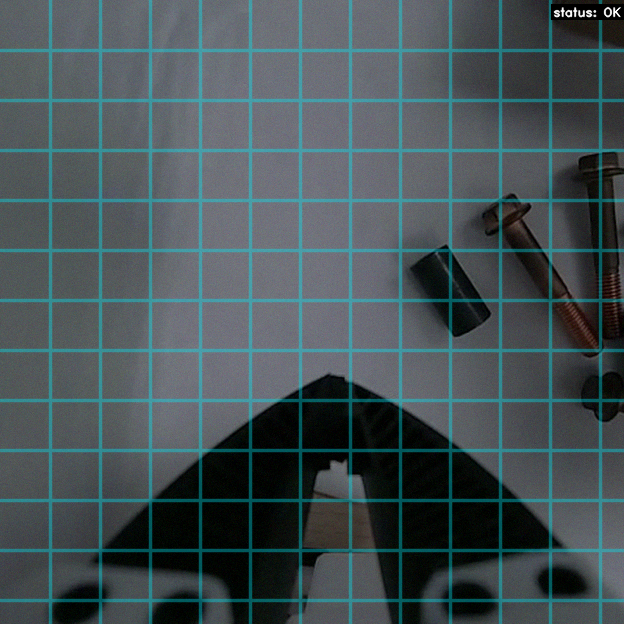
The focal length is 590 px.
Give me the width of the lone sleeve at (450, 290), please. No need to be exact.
About 0.02 m
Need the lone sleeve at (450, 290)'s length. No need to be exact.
About 0.03 m
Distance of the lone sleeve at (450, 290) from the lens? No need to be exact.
About 0.22 m
